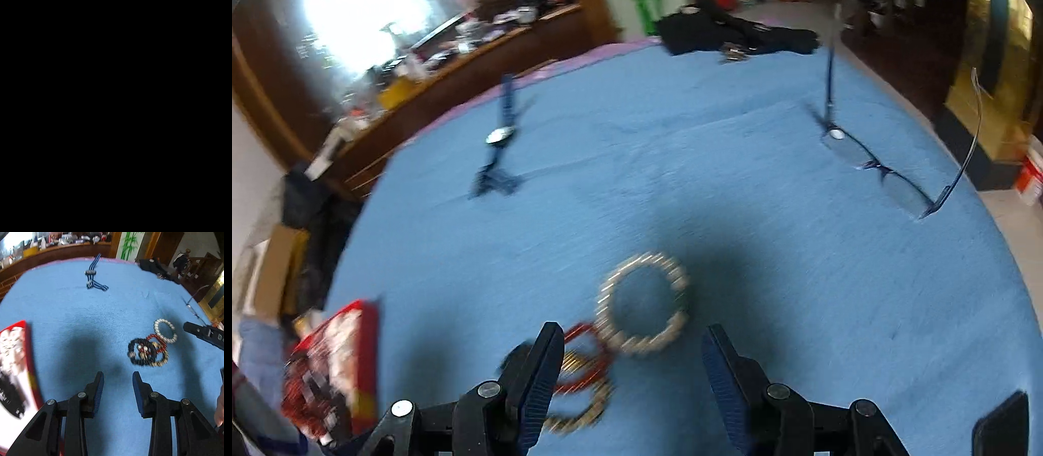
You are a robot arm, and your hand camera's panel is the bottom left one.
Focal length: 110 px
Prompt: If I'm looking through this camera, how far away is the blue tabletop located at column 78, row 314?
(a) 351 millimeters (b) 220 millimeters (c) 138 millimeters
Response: b

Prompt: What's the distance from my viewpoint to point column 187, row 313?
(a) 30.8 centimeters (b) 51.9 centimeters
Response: a

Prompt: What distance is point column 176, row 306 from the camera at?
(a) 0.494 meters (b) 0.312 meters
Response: b

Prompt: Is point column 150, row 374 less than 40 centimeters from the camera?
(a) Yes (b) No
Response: a

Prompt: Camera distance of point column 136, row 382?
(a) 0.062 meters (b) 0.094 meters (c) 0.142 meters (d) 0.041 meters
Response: b

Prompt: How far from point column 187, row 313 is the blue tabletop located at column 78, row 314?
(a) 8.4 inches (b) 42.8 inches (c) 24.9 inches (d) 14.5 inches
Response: d

